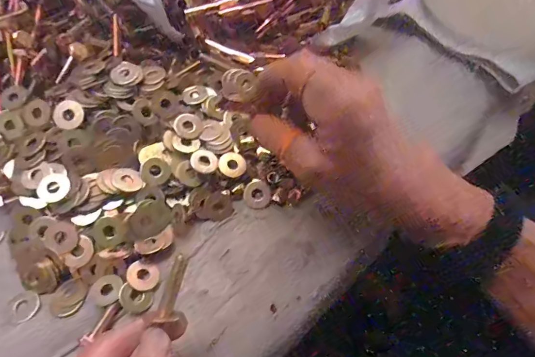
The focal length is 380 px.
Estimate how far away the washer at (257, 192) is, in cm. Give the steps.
Opposite edges: (257, 179), (257, 209)
Physical span ≈ 2.3 cm
Span in the image = 209 - 179 = 30 px
Depth = focal length × physical span / span in the image = 380 × 2.3 / 30 = 29.1 cm
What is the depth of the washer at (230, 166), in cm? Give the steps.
Opposite edges: (218, 165), (247, 165)
Physical span ≈ 2.2 cm
Span in the image = 247 - 218 = 29 px
Depth = focal length × physical span / span in the image = 380 × 2.2 / 29 = 28.8 cm
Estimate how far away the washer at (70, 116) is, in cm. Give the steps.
Opposite edges: (52, 115), (84, 115)
Physical span ≈ 2.3 cm
Span in the image = 84 - 52 = 32 px
Depth = focal length × physical span / span in the image = 380 × 2.3 / 32 = 27.3 cm
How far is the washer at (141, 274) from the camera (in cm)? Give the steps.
Opposite edges: (126, 276), (159, 276)
Physical span ≈ 2.2 cm
Span in the image = 159 - 126 = 33 px
Depth = focal length × physical span / span in the image = 380 × 2.2 / 33 = 25.3 cm
